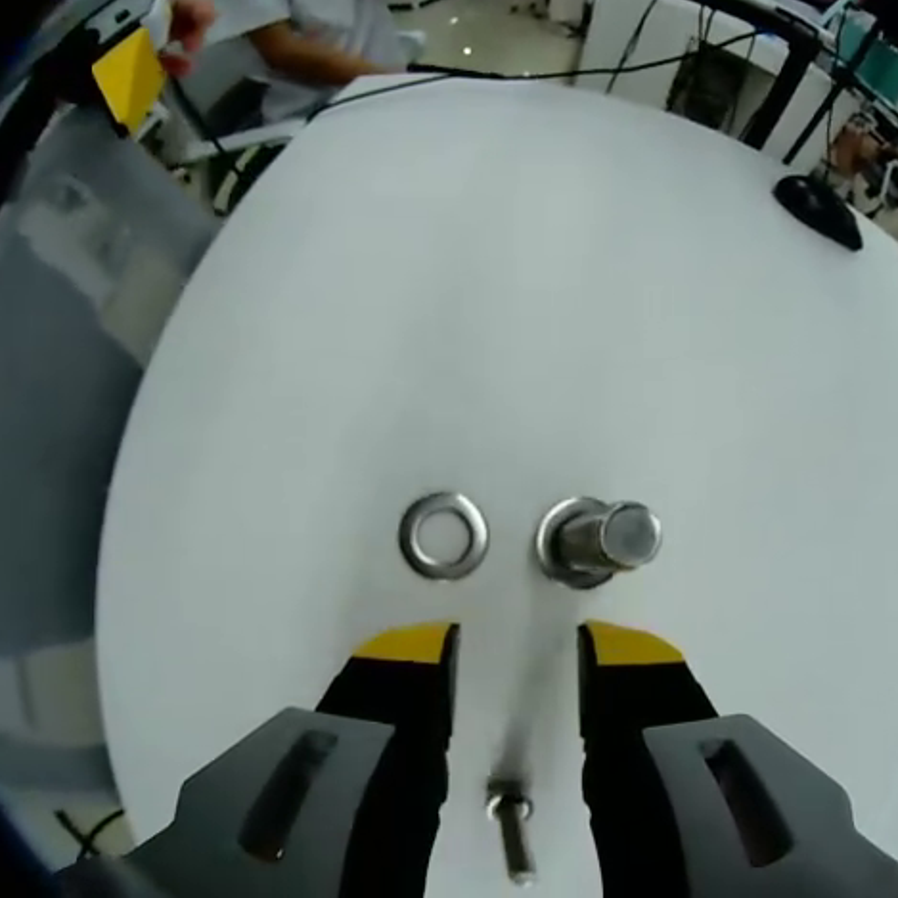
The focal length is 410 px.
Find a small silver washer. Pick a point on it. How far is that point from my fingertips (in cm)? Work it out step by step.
Where the fingertips would meet: pixel (515, 632), depth: about 12.5 cm
Small silver washer: pixel (454, 504), depth: about 16.1 cm
Ahead = object depth - fingertip depth = 16.1 - 12.5 = 3.6 cm
Right of the fingertips: about -2.4 cm
Down from the fingertips: about -3.9 cm
Total distance = sqrt(ahead^2 + right^2 + down^2) = sqrt(3.6^2 + (-2.4)^2 + (-3.9)^2) = 5.8 cm
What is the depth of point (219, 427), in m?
0.16
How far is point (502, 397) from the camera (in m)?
0.18
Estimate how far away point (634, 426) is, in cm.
17.6
